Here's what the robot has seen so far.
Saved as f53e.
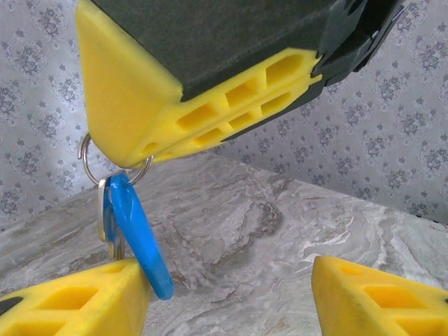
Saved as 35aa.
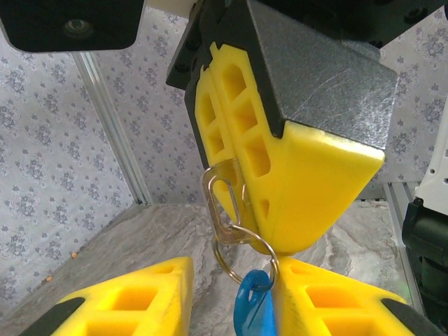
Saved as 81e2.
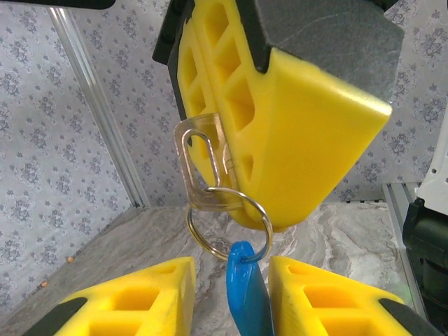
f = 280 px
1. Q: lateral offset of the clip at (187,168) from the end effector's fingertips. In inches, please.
Left 0.4 inches.
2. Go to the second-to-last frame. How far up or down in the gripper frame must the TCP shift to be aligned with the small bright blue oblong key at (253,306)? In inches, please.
Down 0.1 inches.
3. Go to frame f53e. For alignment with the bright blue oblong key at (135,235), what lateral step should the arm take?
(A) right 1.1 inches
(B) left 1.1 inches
B
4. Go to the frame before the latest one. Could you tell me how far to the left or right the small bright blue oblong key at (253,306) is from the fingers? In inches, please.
Right 0.3 inches.
